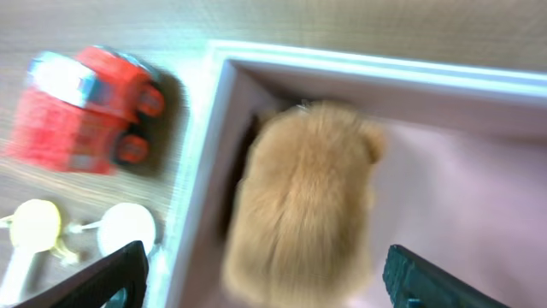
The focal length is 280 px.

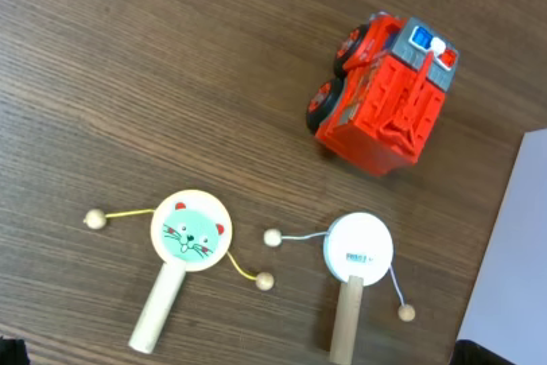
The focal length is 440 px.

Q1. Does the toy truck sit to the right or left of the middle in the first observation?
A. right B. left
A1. B

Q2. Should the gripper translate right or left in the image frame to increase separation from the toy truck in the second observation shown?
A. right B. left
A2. B

